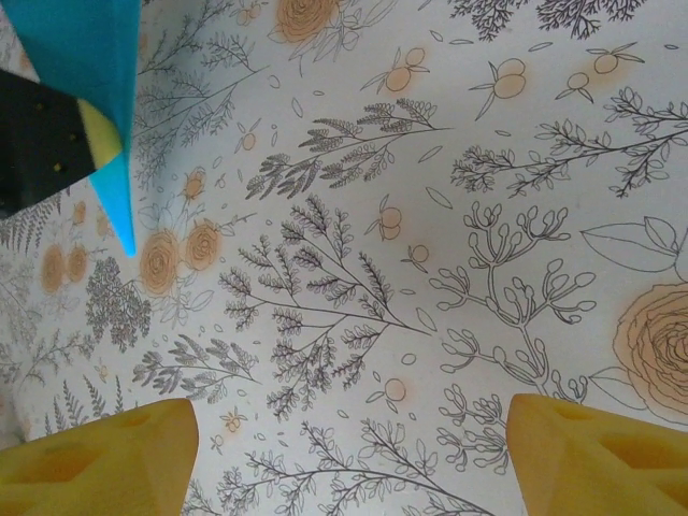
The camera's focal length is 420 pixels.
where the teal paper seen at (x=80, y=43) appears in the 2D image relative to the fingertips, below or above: above
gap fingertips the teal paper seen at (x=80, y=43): 230 mm
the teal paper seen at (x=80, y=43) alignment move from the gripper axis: 135 mm to the left, then 81 mm up
